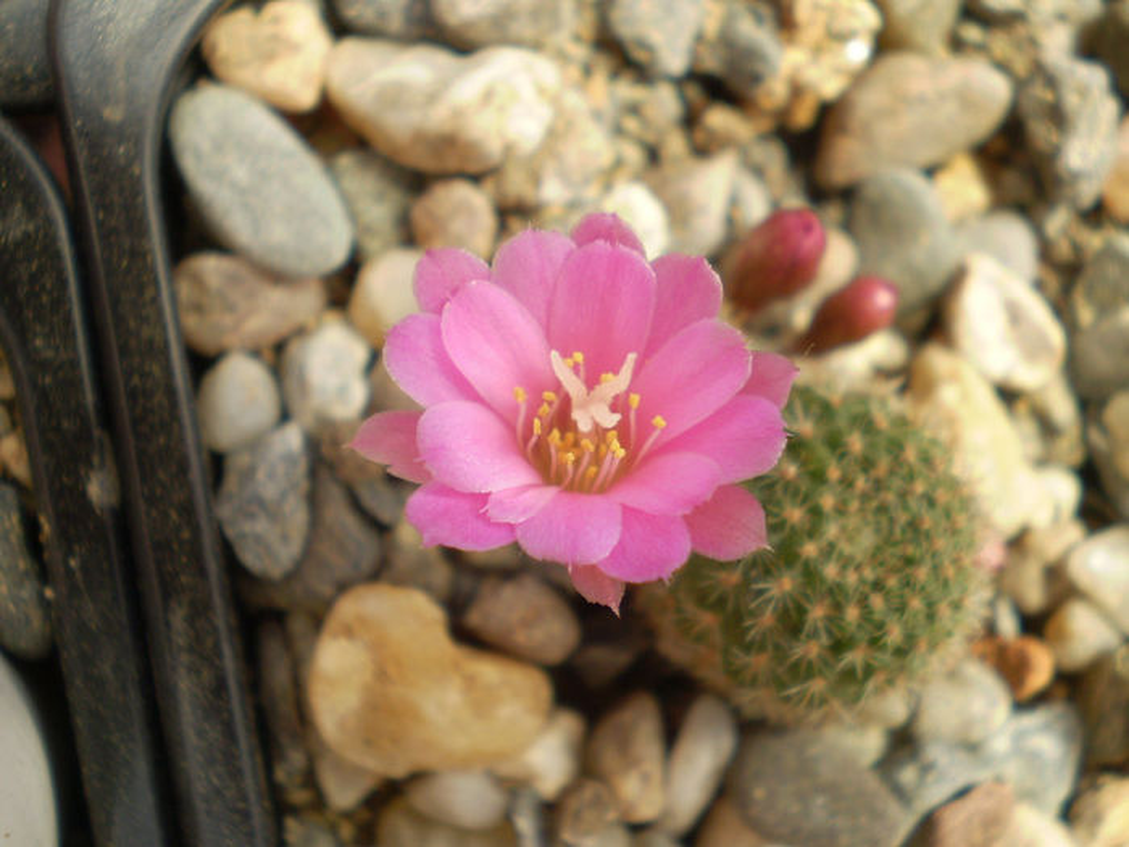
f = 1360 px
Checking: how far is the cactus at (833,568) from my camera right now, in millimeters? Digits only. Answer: 99
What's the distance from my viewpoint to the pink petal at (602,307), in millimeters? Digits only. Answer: 91
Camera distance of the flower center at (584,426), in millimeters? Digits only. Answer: 90
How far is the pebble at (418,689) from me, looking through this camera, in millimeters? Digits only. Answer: 110
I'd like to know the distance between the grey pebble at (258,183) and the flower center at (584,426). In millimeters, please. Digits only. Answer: 41
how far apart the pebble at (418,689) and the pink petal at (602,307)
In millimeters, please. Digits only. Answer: 38
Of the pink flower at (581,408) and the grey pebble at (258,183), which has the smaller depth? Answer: pink flower
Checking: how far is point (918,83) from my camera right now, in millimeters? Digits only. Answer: 134
